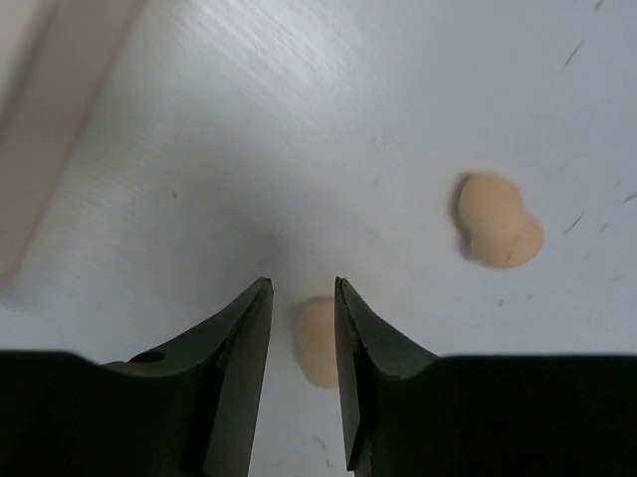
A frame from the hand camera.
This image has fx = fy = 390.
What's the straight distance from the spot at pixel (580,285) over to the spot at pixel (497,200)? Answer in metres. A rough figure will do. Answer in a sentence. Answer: The 3D distance between the spot at pixel (580,285) and the spot at pixel (497,200) comes to 0.12 m.
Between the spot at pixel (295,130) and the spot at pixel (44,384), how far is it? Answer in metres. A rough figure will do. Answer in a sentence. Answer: The spot at pixel (44,384) and the spot at pixel (295,130) sit about 0.19 m from each other.
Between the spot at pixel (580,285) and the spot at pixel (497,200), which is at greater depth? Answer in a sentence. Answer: Given the spot at pixel (580,285) and the spot at pixel (497,200), the farther one from the lens is the spot at pixel (580,285).
